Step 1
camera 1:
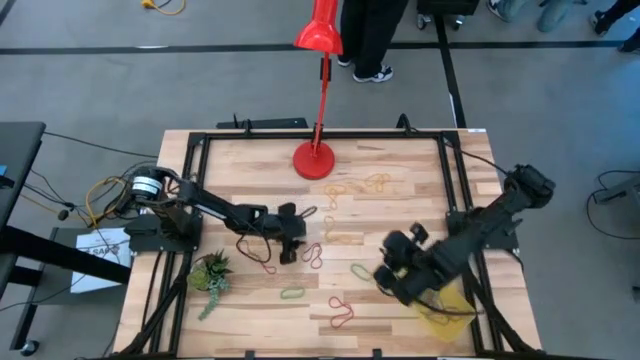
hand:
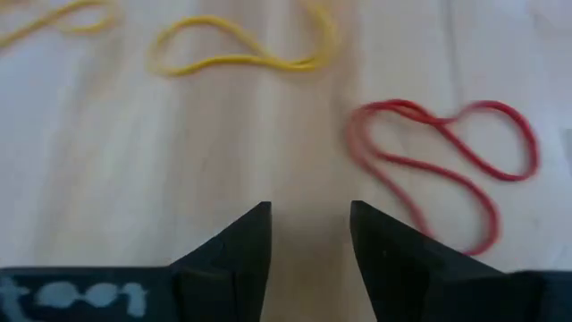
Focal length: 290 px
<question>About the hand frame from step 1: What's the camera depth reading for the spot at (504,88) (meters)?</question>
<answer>The spot at (504,88) sits about 0.133 metres away.</answer>
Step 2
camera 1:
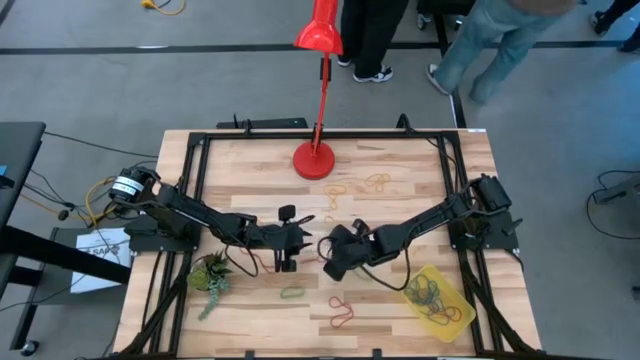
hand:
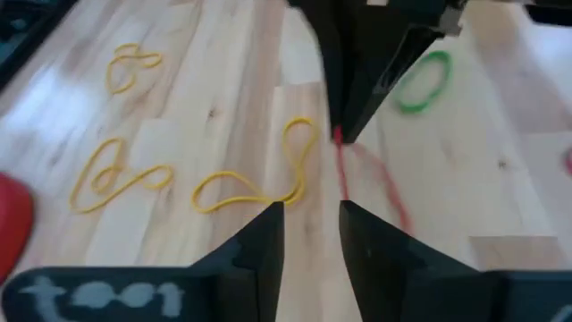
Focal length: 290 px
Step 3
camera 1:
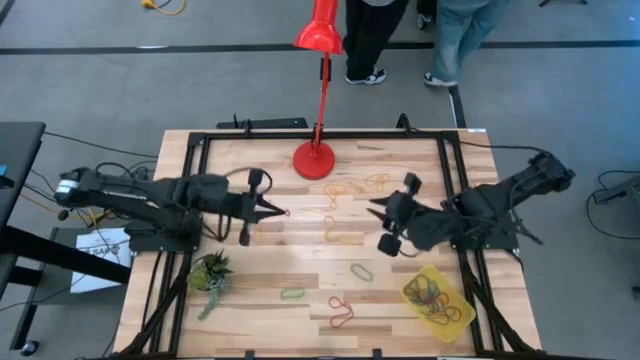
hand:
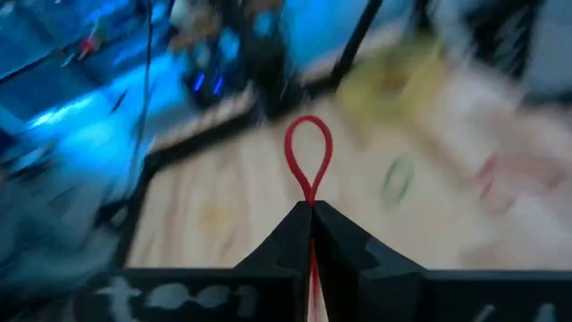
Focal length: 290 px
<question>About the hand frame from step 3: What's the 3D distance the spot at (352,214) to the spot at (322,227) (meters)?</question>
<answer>I get 0.340 metres.</answer>
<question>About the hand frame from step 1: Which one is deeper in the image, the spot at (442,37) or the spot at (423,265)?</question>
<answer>The spot at (442,37) is the farther one.</answer>
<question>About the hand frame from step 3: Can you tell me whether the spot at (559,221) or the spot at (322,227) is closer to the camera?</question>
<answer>Going with the spot at (322,227).</answer>
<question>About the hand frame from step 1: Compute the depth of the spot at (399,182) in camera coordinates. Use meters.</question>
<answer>0.119 metres or so.</answer>
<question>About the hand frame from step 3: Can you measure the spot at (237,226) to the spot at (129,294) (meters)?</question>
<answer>Around 0.458 metres, point to point.</answer>
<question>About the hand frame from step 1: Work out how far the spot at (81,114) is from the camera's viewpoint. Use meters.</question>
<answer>It's 0.130 metres away.</answer>
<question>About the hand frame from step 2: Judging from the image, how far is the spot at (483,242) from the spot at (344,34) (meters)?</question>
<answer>Close to 0.144 metres.</answer>
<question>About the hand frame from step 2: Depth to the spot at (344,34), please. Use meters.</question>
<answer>Close to 0.138 metres.</answer>
